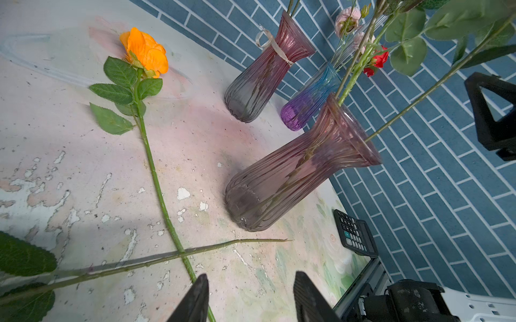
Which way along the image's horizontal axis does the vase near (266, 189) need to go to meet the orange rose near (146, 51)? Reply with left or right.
Left
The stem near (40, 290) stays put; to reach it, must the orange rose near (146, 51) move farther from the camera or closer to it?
Closer
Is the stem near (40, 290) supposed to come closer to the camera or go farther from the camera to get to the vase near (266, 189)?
Farther
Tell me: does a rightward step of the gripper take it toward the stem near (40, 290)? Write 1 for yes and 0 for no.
0
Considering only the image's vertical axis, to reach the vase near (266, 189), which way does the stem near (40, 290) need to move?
Up
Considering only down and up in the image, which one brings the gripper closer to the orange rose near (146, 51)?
Up
